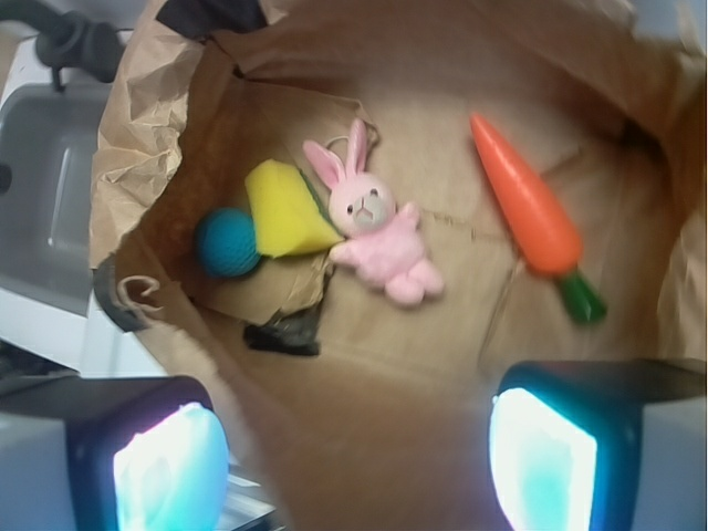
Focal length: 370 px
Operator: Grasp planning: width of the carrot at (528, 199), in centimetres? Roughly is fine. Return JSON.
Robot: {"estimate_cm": 3}
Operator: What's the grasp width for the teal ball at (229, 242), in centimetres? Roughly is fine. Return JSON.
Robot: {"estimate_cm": 3}
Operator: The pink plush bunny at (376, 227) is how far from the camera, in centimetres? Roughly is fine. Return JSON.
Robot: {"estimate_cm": 19}
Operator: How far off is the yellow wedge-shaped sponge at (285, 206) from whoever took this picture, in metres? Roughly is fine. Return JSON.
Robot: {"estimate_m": 0.20}
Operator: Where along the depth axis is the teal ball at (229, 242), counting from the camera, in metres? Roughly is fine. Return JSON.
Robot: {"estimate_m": 0.21}
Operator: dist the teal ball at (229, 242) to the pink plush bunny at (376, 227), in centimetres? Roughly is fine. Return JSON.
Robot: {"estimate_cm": 8}
